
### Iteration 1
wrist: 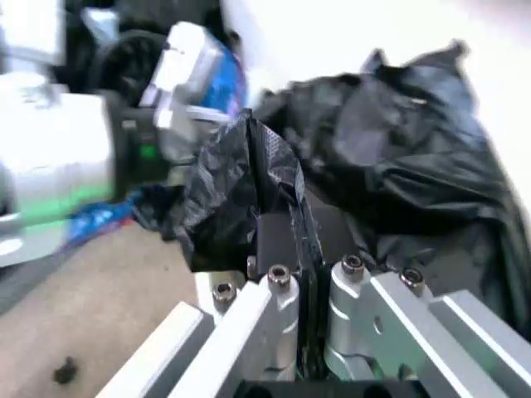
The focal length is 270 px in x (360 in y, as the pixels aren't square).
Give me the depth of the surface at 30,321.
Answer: 60.5 cm

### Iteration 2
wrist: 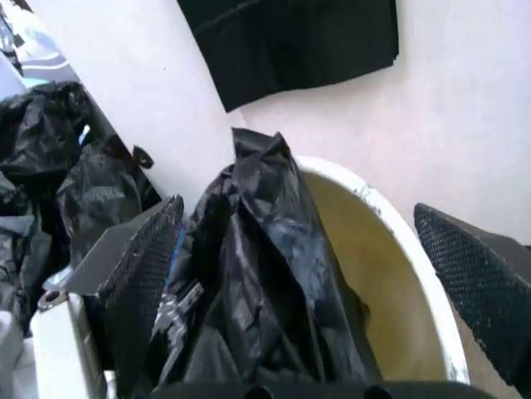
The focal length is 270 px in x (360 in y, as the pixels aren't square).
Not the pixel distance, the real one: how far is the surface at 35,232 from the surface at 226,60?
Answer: 60.0 cm
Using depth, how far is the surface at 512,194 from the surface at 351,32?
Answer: 35.9 cm
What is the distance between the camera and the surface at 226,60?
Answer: 46.6 cm

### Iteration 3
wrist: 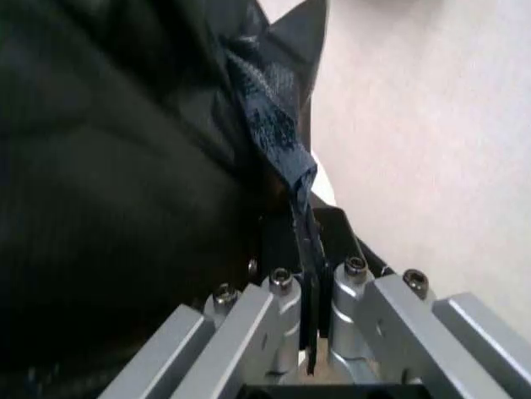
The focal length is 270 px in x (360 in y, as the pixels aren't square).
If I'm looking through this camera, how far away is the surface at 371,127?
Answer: 43.3 cm
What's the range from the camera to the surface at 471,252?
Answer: 39.1 cm
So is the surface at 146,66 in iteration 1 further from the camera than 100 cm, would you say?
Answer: No
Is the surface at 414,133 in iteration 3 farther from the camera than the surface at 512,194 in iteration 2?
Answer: No

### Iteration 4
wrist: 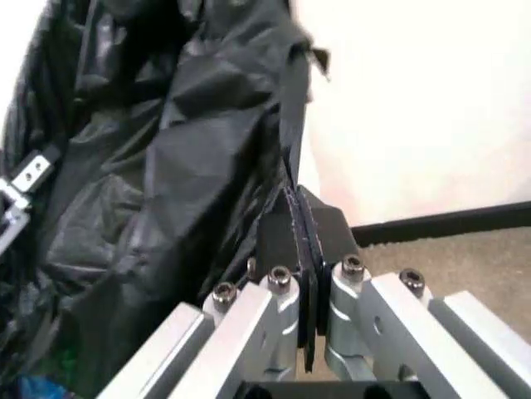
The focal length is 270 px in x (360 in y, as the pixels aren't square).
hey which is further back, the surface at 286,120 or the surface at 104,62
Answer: The surface at 104,62
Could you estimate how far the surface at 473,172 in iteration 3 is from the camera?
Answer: 34.6 cm
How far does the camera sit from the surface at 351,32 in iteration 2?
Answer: 37.0 cm
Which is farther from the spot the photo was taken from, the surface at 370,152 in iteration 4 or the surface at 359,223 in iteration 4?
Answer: The surface at 359,223 in iteration 4
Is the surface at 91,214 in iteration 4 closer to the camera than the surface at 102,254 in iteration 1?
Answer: Yes
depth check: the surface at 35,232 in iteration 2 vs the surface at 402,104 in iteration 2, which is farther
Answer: The surface at 35,232 in iteration 2
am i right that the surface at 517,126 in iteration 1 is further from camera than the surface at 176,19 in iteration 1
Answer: No
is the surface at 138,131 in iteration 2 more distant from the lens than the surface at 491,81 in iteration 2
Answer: Yes
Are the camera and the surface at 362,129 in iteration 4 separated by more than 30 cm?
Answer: Yes
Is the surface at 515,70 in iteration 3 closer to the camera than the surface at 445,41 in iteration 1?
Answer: Yes
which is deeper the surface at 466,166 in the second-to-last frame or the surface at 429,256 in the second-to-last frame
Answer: The surface at 429,256 in the second-to-last frame
